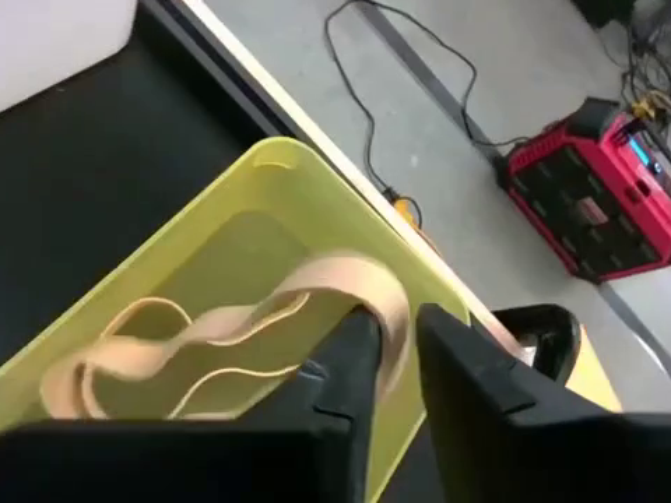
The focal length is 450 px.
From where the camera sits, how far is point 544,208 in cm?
140.2

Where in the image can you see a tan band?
(245, 336)

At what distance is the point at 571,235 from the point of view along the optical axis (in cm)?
139.9

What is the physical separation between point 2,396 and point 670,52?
2.940 m

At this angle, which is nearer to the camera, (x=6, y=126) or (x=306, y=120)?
(x=6, y=126)

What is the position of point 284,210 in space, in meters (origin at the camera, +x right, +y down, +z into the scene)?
(-0.025, -0.021, 0.231)

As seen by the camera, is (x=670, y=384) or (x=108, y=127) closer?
(x=108, y=127)

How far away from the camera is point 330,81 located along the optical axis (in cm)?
133.7

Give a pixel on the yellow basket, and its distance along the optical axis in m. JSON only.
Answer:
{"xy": [231, 225], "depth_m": 0.235}

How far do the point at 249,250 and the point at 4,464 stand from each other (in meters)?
0.203

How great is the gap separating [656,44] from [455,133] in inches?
59.77

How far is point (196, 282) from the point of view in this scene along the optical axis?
223 mm

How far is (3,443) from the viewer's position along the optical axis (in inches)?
1.37

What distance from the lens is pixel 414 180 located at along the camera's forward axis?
1.353 meters

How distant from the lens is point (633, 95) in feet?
6.443

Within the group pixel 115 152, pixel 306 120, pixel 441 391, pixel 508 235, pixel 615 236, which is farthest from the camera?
pixel 508 235

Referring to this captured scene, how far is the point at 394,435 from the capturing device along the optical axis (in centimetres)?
19.0

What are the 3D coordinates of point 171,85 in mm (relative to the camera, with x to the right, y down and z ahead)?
(-90, -91, 253)

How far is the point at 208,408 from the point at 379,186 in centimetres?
114.1
